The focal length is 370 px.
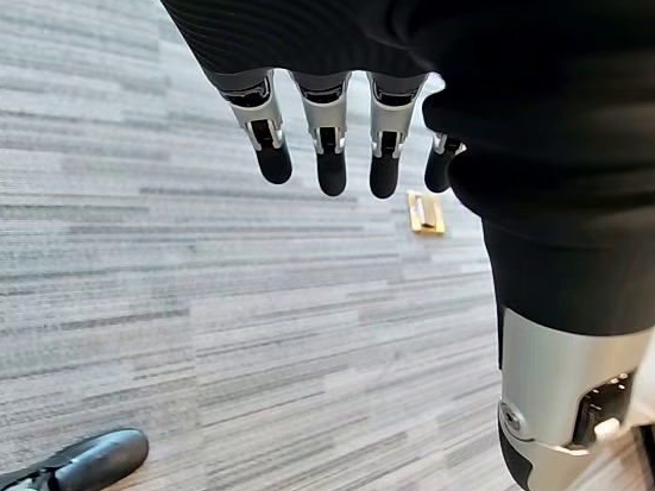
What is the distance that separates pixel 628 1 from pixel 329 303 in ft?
2.37

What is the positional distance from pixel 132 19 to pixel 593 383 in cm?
86.6

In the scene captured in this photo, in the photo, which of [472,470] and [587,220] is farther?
[472,470]

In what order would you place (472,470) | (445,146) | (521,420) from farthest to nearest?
1. (472,470)
2. (445,146)
3. (521,420)

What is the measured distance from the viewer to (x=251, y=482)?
0.59 metres

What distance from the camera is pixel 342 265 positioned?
2.567 feet

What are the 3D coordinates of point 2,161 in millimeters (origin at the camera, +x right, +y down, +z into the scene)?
(-455, -118, 568)

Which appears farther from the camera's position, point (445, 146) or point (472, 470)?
point (472, 470)

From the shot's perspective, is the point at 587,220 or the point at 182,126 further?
the point at 182,126

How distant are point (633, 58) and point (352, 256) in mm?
764

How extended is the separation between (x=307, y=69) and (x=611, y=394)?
0.09m

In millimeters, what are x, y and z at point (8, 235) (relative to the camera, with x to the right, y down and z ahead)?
(-433, -12, 547)

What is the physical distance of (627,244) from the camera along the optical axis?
0.149ft

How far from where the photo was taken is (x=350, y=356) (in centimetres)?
73.8

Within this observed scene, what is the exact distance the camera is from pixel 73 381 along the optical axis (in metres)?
0.53

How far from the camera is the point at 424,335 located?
845 mm

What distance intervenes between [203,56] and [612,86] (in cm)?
8.4

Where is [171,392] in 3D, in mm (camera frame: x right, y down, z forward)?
(-234, 225, 577)

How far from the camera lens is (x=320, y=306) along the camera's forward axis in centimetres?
73.2

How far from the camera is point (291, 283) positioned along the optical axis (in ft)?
2.35

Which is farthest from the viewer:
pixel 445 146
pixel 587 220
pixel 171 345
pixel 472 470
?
pixel 472 470

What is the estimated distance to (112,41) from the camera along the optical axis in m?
0.68

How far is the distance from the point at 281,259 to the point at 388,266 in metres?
0.26
